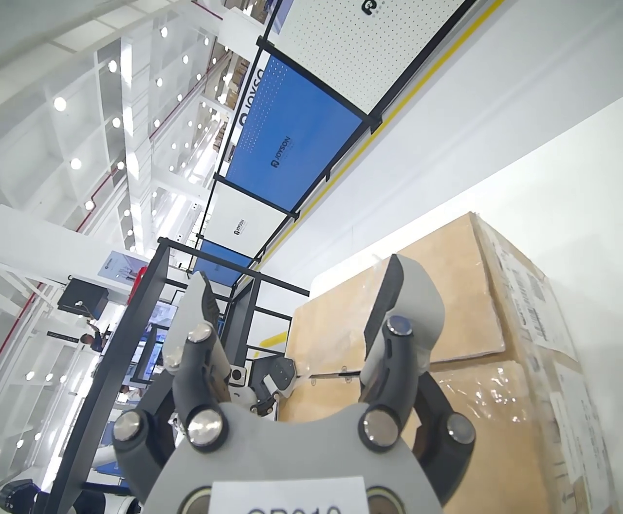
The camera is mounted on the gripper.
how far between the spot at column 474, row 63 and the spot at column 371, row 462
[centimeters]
It's about 206.4 centimeters.

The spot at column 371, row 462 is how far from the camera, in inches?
Estimated at 2.0 inches.

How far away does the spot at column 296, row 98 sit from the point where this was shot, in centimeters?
209.4 centimeters.

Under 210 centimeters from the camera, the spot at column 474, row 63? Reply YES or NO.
YES

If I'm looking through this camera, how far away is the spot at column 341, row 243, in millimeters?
The camera is 1991 millimeters from the spot at column 341, row 243.

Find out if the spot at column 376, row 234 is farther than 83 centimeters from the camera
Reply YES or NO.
YES

